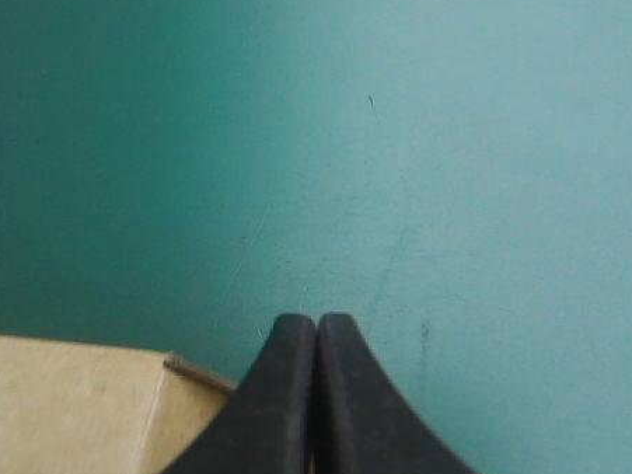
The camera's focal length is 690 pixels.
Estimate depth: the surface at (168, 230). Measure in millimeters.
436 mm
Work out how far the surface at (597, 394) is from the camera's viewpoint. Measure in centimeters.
37.4 cm
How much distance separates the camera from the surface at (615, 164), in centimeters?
40.3 cm
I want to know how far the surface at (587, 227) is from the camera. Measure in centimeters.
39.6 cm
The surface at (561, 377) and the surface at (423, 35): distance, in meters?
0.223 m
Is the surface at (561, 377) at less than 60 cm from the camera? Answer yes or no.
yes
